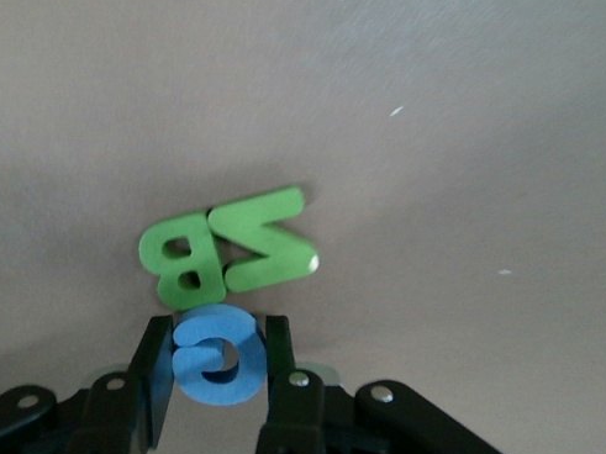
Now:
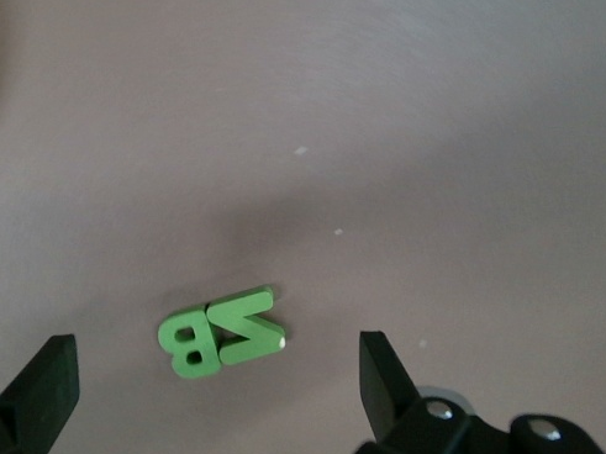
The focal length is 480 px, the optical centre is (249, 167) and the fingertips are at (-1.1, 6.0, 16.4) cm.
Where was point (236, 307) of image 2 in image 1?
[250, 210]
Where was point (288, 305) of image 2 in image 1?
[322, 213]
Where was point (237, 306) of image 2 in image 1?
[252, 209]
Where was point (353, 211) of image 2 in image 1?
[418, 83]
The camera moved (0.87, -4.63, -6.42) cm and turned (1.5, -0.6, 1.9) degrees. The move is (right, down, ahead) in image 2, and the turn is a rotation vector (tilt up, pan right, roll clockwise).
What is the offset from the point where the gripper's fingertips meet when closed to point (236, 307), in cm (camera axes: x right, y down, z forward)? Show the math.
Match in image 1: (250, 210)
Lens distortion: small
With the camera's turn undone = (250, 210) rotated by (-1.5, 0.6, -1.9) degrees = (257, 223)
Disparity in y = 223 − 307 = -84 px
Pixels from centre = 223 − 167 = 56 px
Depth = (focal length × move down − pixels from centre × move ahead) ÷ disparity = (480 × (-4.63) − 56 × (-6.42)) ÷ (-84) = (-2222.4 − (-359.52)) ÷ (-84) = -1862.88 ÷ (-84) = 22.2 cm
Right of the camera = (x − centre x) × depth ÷ focal length = (236 − 249) × 22.2 ÷ 480 = -0.6 cm
Down from the camera = (y − centre y) × depth ÷ focal length = (307 − 167) × 22.2 ÷ 480 = 6.5 cm
Offset = (right, down, depth) − fingertips = (-0.6, 6.5, 22.2) − (-1.1, 6.0, 16.4) = (0.5, 0.5, 5.8) cm
Between the fingers? no
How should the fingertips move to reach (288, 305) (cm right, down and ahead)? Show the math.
Match in image 1: (322, 213)
Lens distortion: small
With the camera's turn undone = (322, 213) rotated by (-1.5, 0.6, -1.9) degrees = (329, 223)
Disparity in y = 223 − 305 = -82 px
Pixels from centre = 223 − 167 = 56 px
Depth = (focal length × move down − pixels from centre × move ahead) ÷ disparity = (480 × (-4.63) − 56 × (-6.42)) ÷ (-82) = (-2222.4 − (-359.52)) ÷ (-82) = -1862.88 ÷ (-82) = 22.7 cm
Right of the camera = (x − centre x) × depth ÷ focal length = (288 − 249) × 22.7 ÷ 480 = 1.8 cm
Down from the camera = (y − centre y) × depth ÷ focal length = (305 − 167) × 22.7 ÷ 480 = 6.5 cm
Offset = (right, down, depth) − fingertips = (1.8, 6.5, 22.7) − (-1.1, 6.0, 16.4) = (2.9, 0.5, 6.3) cm
Between the fingers? no
